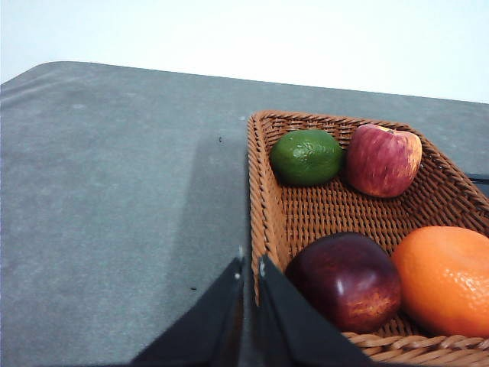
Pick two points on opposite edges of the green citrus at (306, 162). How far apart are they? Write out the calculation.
Actual span ≈ 5.8 cm
Endpoints: (304, 129), (308, 186)
Span in the image = √((308 − 304)² + (186 − 129)²) = 57 px
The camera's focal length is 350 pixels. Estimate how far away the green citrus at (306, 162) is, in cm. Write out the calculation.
Distance from the camera = focal length × actual span / span in the image = 350 × 5.8 / 57 = 35.6 cm
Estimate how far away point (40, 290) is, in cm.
24.2
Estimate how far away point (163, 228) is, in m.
0.309
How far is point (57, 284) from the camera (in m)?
0.248
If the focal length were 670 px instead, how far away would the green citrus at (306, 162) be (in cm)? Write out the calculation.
Distance from the camera = focal length × actual span / span in the image = 670 × 5.8 / 57 = 68.2 cm
